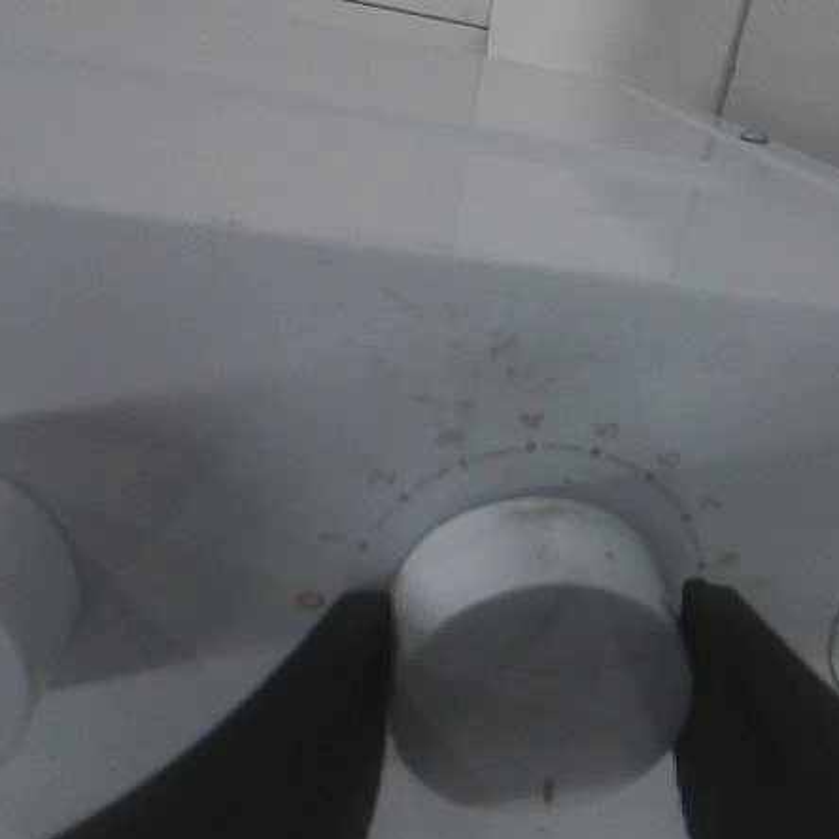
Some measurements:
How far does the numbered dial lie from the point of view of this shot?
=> Approx. 0.107 m
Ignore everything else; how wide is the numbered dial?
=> Approx. 0.033 m
